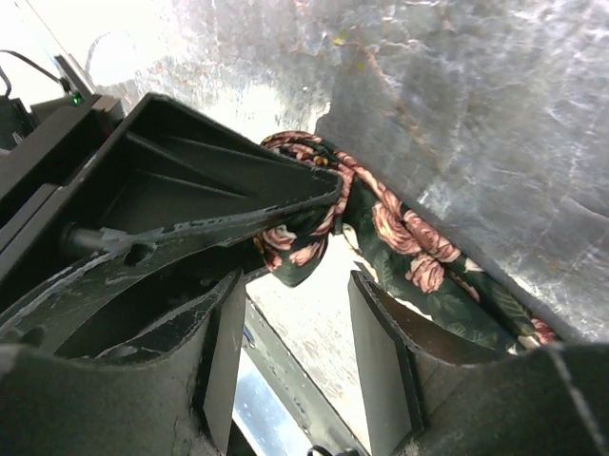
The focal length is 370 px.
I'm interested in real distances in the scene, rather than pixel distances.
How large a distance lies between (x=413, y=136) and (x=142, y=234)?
9.2cm

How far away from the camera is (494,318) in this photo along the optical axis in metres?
0.13

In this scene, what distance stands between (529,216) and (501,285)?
29 mm

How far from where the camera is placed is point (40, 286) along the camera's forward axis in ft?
0.30

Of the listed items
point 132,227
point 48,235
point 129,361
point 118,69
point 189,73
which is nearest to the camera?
point 129,361

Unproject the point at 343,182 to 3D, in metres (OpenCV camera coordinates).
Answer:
(0.017, -0.018, 0.150)

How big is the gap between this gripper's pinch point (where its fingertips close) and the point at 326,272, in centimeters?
6.4

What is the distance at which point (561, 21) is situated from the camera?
8.1 centimetres

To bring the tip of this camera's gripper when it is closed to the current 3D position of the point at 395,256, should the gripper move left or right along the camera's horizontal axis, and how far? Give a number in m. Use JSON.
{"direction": "right", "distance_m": 0.039}

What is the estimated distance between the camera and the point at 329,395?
0.965ft

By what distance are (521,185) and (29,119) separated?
533mm

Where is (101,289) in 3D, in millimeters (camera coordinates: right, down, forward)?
(-57, 17, 105)

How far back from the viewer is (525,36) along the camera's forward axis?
0.09 meters

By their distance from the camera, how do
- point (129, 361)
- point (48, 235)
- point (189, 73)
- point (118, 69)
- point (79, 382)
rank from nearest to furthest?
1. point (79, 382)
2. point (129, 361)
3. point (48, 235)
4. point (189, 73)
5. point (118, 69)

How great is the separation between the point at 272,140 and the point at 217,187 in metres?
0.04

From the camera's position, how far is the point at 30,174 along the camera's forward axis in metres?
0.11

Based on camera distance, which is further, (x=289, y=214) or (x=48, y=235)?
(x=289, y=214)

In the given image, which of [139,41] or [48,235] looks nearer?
[48,235]

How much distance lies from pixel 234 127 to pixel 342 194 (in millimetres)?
99

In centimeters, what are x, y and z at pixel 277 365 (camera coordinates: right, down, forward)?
(-2.4, 13.2, 35.8)

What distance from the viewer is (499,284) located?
0.12 metres

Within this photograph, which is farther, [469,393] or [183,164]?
[183,164]

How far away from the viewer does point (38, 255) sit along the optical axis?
97 mm

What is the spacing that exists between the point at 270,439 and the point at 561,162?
0.58m

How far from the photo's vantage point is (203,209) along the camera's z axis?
0.13m

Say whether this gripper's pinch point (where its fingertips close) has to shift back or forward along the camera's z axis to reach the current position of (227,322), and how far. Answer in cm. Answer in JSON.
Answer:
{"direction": "back", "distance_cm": 4.1}

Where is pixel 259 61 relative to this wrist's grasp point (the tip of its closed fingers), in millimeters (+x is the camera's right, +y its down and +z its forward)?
(-18, -98, 22)
